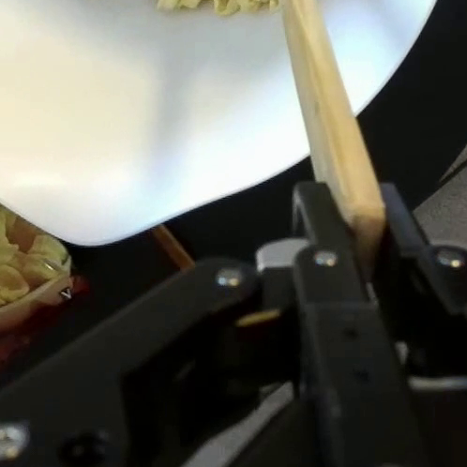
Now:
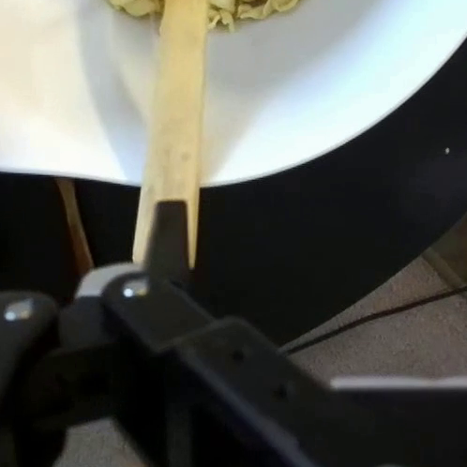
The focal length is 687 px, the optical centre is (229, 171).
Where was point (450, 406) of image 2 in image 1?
on the gripper
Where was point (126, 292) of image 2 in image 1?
on the gripper
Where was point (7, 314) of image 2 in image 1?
on the gripper
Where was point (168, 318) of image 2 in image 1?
on the gripper
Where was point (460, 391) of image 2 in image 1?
on the gripper
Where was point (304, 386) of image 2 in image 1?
on the gripper
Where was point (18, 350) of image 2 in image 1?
on the gripper
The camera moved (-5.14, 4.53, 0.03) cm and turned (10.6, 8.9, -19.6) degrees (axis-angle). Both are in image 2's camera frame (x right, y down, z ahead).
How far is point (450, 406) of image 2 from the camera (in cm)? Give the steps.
In image 1: it moves with the camera, so can't triangulate
Depth: about 9.2 cm
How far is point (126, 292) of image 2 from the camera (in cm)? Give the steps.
In image 1: it moves with the camera, so can't triangulate
Depth: about 11.7 cm
